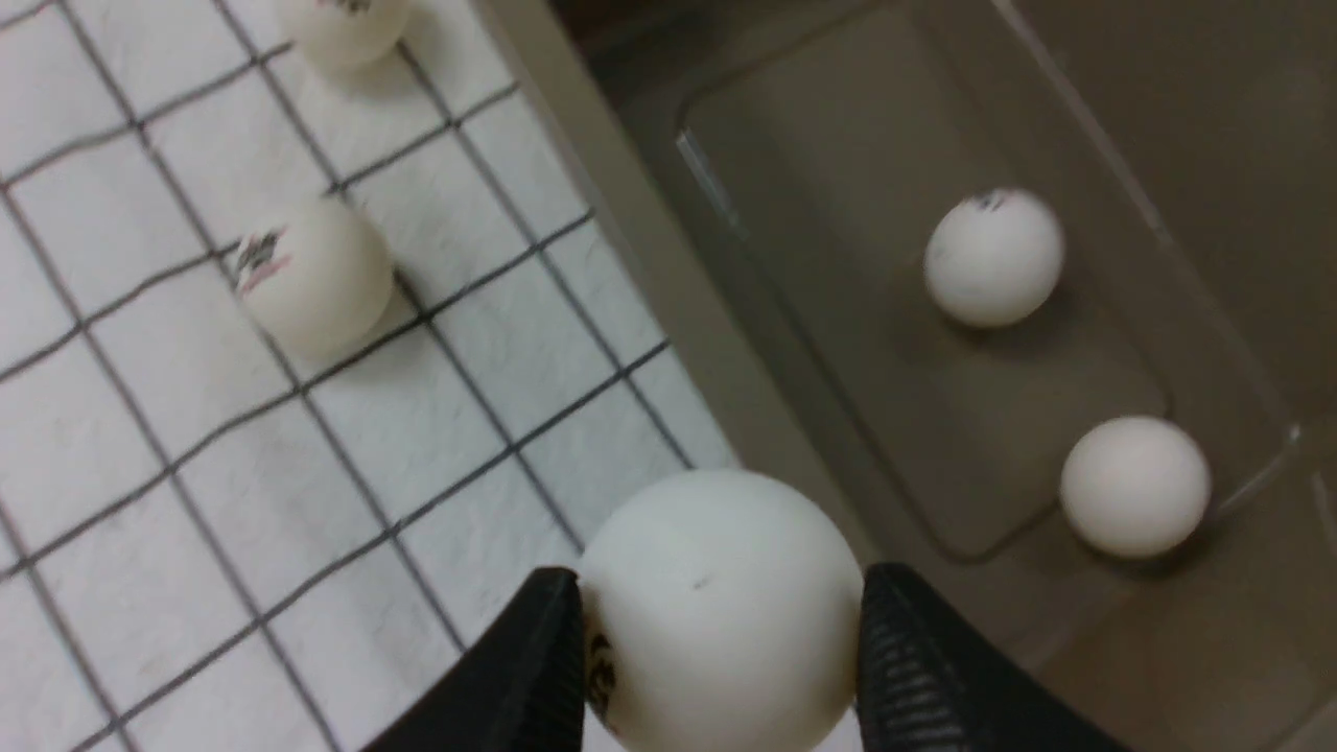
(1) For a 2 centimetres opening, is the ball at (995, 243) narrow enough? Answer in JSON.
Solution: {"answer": false}
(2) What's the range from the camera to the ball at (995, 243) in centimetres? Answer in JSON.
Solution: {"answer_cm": 28.4}
